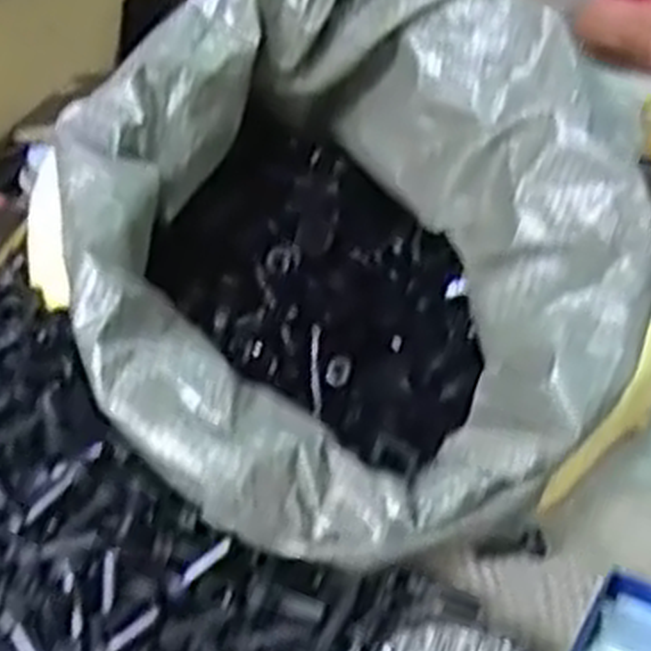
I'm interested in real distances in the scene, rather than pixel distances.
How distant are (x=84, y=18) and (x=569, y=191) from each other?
2.067 ft

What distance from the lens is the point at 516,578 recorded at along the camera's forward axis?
62.7cm

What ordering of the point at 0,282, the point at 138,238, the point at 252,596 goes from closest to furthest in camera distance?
the point at 252,596, the point at 138,238, the point at 0,282

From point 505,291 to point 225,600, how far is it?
0.224m

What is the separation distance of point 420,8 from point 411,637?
340mm

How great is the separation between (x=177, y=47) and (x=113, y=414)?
21.6 centimetres

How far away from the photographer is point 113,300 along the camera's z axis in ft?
1.879

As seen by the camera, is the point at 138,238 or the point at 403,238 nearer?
the point at 138,238

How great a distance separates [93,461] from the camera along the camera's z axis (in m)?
0.579

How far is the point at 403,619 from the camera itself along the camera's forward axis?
1.890ft

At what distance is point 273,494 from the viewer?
563 mm

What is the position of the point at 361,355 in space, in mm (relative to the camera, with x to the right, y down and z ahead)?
(23, 20, 758)

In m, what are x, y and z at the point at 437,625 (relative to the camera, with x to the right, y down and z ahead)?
(0.056, 0.150, 0.577)

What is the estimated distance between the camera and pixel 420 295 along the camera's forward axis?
0.747 metres

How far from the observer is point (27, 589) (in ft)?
1.796

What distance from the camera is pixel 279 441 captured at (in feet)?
1.830

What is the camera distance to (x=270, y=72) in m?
0.711

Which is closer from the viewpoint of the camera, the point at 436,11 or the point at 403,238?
the point at 436,11

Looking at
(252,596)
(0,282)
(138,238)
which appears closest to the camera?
(252,596)

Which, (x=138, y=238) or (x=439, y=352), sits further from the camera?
(x=439, y=352)

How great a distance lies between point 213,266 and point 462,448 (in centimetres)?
22.9

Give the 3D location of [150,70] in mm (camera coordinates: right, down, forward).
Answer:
(-96, -139, 645)

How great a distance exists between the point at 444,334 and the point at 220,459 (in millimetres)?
232
